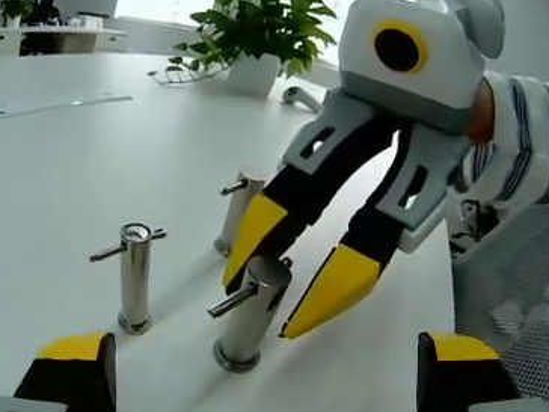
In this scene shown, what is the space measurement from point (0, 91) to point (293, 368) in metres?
0.616

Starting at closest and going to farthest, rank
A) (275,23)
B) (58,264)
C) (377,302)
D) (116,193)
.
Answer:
1. (58,264)
2. (377,302)
3. (116,193)
4. (275,23)

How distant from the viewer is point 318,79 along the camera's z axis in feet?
7.753

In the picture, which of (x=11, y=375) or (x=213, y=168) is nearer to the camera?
(x=11, y=375)

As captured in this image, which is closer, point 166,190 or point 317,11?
point 166,190

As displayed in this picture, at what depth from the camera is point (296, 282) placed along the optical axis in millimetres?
229

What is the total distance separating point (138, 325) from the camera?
0.492 ft

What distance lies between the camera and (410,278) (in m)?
0.280

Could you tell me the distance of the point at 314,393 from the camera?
151 millimetres

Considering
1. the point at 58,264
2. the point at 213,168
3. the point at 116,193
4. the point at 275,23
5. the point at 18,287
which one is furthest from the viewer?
the point at 275,23

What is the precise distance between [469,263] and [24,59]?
1122 millimetres

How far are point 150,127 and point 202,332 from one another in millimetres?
336

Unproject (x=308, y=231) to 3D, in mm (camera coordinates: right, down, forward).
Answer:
(32, 24, 299)

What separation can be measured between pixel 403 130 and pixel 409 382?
0.156 metres

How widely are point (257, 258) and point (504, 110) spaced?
0.608 ft

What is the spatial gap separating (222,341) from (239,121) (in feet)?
1.556

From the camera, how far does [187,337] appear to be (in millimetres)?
161

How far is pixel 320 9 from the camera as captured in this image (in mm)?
751

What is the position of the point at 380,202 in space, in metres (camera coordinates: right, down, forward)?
(0.048, -0.001, 0.140)

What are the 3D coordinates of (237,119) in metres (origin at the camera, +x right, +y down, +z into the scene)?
(-0.068, -0.160, 0.581)

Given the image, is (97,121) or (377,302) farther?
(97,121)

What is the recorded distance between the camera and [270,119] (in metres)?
0.661

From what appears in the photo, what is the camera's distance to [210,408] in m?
0.128
